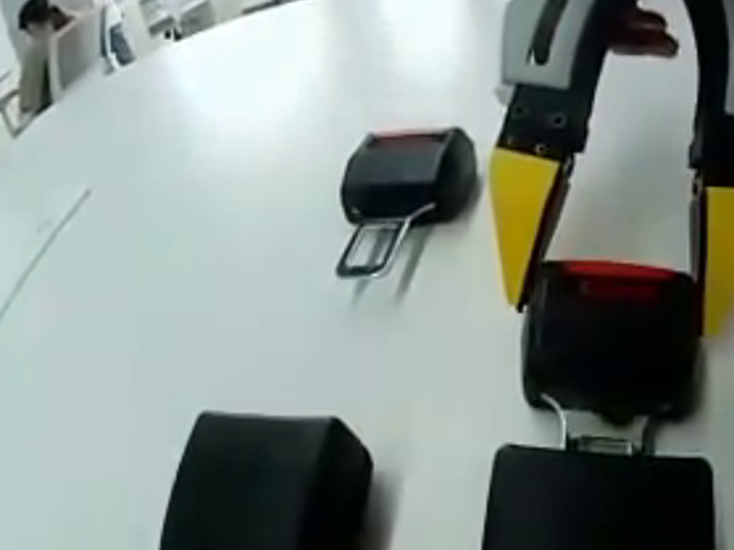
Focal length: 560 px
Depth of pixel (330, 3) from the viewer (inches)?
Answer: Its depth is about 24.6 in.
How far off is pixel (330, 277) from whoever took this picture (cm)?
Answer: 22.7 cm or so.
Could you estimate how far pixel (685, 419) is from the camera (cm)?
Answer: It's about 13.7 cm away.
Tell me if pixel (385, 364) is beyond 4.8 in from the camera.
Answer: Yes
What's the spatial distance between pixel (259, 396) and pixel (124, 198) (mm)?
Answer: Close to 242 mm.
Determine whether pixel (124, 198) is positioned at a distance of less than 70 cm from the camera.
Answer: Yes
